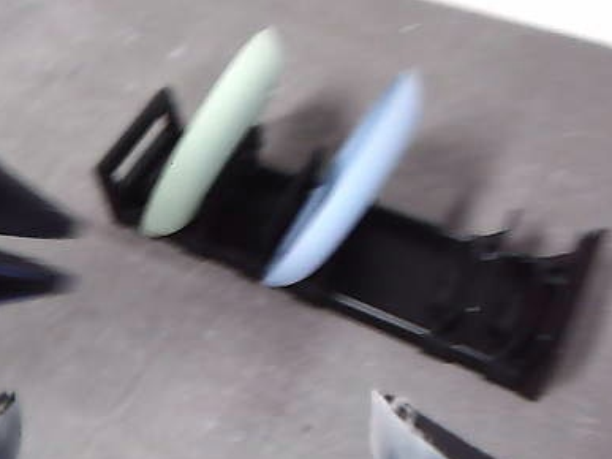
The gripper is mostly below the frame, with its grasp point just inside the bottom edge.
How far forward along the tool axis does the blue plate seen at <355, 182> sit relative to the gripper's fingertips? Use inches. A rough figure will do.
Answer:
Roughly 14in.
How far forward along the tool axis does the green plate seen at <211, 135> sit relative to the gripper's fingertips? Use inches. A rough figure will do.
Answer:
Roughly 17in.
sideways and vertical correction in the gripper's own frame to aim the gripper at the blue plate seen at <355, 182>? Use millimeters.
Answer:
You'd move 97mm to the right and 43mm down.
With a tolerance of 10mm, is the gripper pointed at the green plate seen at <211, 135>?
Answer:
no
